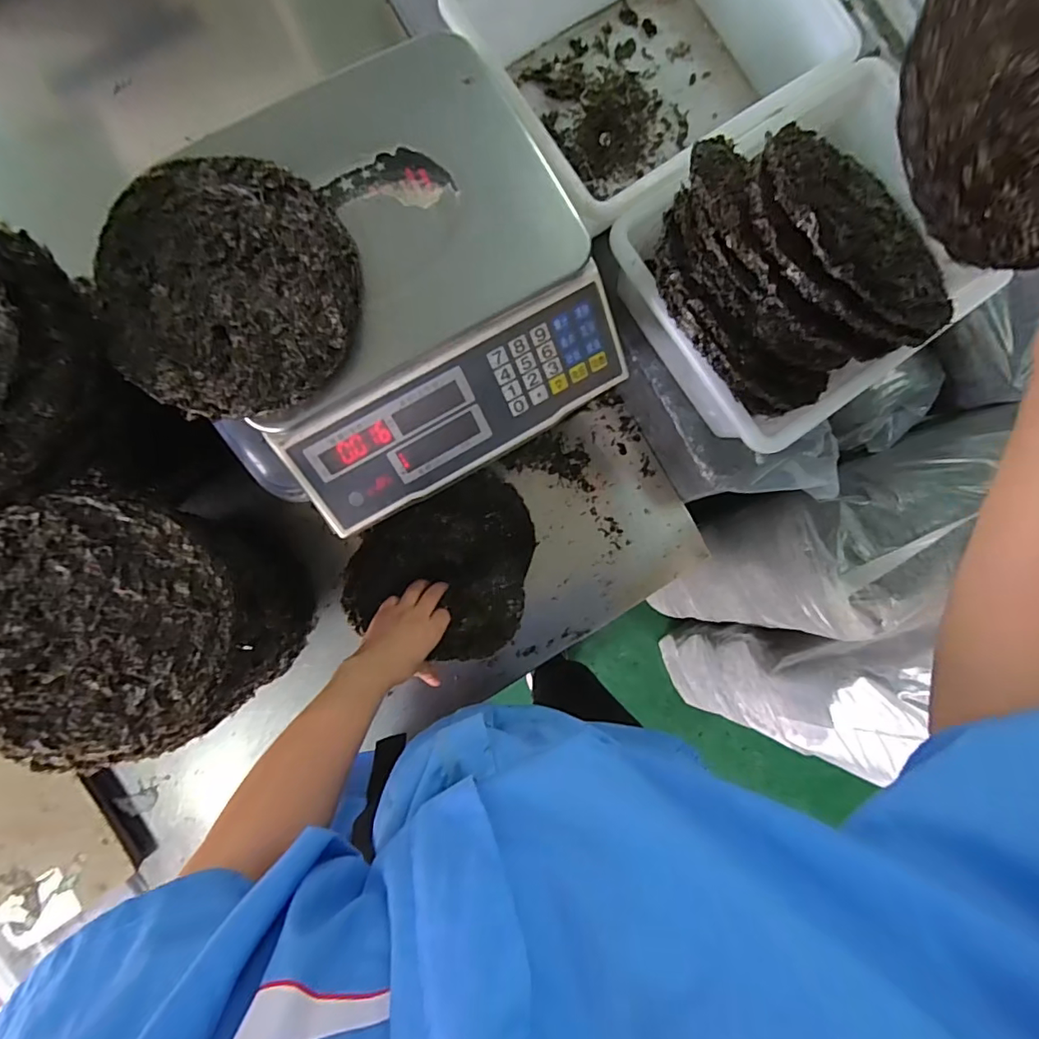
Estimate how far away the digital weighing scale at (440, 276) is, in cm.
48.1
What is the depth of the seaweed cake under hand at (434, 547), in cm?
67.8
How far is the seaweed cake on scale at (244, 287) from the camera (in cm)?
42.9
